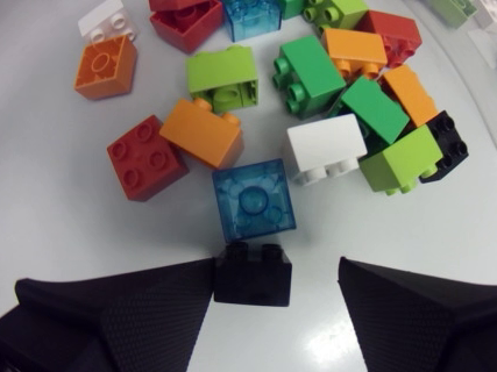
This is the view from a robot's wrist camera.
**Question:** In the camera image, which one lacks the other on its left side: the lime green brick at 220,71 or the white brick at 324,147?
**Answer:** The lime green brick.

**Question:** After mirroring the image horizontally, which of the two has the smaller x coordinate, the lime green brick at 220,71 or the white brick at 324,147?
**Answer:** The white brick.

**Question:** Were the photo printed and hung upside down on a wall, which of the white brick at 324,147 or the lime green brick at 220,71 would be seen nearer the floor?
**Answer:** The lime green brick.

